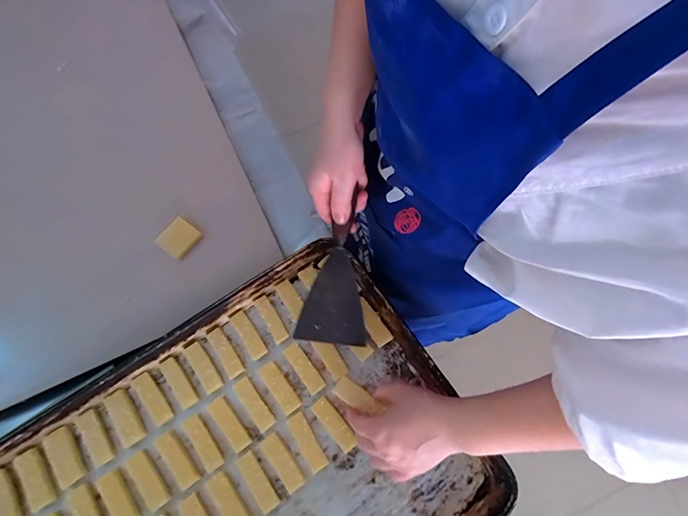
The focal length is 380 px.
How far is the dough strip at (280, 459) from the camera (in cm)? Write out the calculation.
Endpoints: (267, 436), (299, 487)
Actual span ≈ 7.7 cm
Span in the image = √((299 - 267)² + (487 - 436)²) = 60 px
Distance = focal length × actual span / span in the image = 380 × 7.7 / 60 = 48.8 cm
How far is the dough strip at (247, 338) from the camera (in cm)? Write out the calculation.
Endpoints: (235, 313), (261, 356)
Actual span ≈ 7.2 cm
Span in the image = √((261 - 235)² + (356 - 313)²) = 50 px
Distance = focal length × actual span / span in the image = 380 × 7.2 / 50 = 54.7 cm
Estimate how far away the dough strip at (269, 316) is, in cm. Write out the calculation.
Endpoints: (259, 298), (284, 341)
Actual span ≈ 7.0 cm
Span in the image = √((284 - 259)² + (341 - 298)²) = 50 px
Distance = focal length × actual span / span in the image = 380 × 7.0 / 50 = 53.2 cm
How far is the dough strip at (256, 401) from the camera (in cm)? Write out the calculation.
Endpoints: (239, 380), (269, 428)
Actual span ≈ 7.4 cm
Span in the image = √((269 - 239)² + (428 - 380)²) = 57 px
Distance = focal length × actual span / span in the image = 380 × 7.4 / 57 = 49.3 cm
